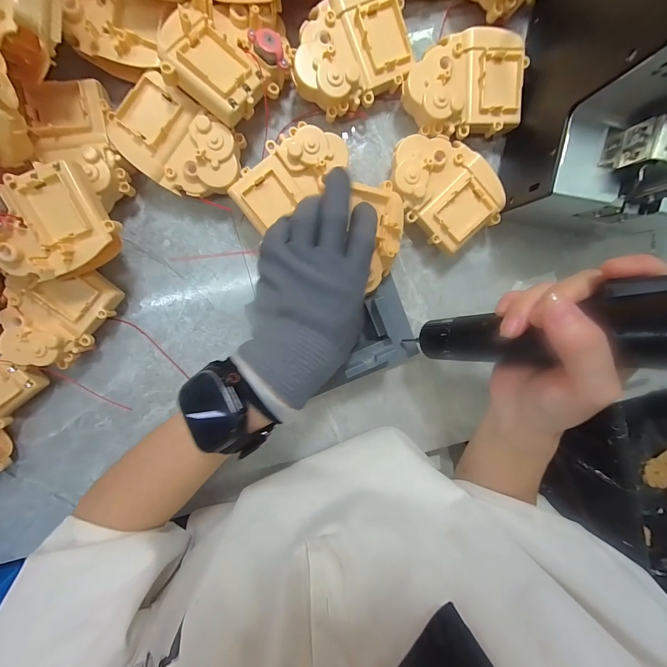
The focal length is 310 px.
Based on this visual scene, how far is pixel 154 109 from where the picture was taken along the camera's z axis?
0.792 ft

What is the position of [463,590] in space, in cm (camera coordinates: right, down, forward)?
(7.7, 15.3, 18.5)

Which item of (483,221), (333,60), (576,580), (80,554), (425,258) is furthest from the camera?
(425,258)

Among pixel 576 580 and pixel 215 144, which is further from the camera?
pixel 215 144

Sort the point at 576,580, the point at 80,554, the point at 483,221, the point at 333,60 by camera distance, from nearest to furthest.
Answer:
the point at 576,580 < the point at 80,554 < the point at 333,60 < the point at 483,221

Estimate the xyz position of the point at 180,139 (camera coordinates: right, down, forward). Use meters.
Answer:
(-0.122, -0.154, 0.248)

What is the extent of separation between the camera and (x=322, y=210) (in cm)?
21.0

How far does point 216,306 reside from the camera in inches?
11.65

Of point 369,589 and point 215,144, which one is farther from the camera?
point 215,144

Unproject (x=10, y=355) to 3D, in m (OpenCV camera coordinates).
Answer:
(-0.266, 0.018, 0.258)

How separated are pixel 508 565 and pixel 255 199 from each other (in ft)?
1.017

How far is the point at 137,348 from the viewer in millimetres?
295

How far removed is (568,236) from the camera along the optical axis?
0.310 meters

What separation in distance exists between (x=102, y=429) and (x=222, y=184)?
0.261m

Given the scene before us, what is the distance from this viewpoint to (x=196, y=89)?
0.736 feet

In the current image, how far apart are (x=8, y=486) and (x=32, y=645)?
198mm

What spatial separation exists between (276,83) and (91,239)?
0.186m

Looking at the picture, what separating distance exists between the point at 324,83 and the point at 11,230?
0.252 metres

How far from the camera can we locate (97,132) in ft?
0.800

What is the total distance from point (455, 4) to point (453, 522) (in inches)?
16.60

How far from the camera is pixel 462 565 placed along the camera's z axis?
0.200 m

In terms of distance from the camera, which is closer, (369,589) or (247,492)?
(369,589)

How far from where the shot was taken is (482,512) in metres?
0.236
